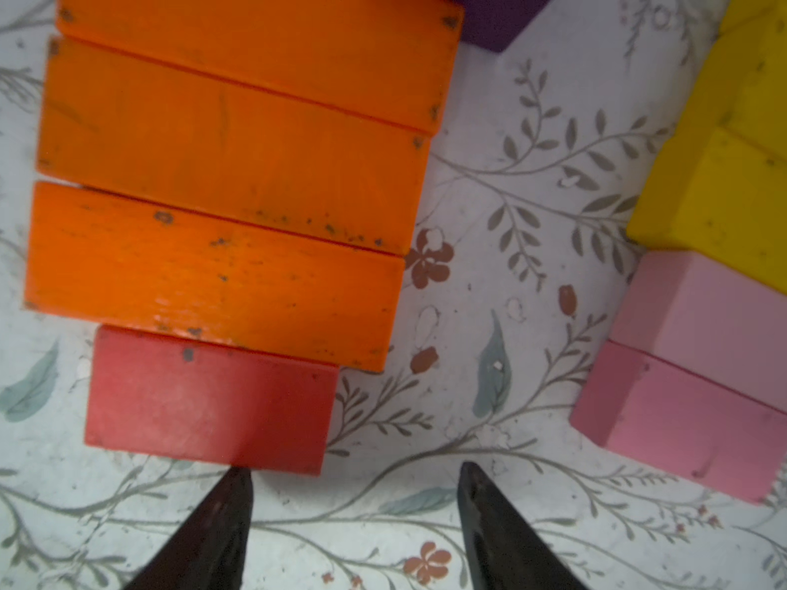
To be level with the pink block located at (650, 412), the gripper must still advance 1.1 centimetres.
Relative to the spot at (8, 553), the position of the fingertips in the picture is higher.
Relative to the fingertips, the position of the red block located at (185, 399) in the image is higher.
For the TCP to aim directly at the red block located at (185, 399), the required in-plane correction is 4.4 centimetres to the left and 2.7 centimetres up.
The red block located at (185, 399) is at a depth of 8.6 centimetres.
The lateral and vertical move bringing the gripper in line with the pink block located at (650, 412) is 8.5 centimetres to the right and 1.5 centimetres up.
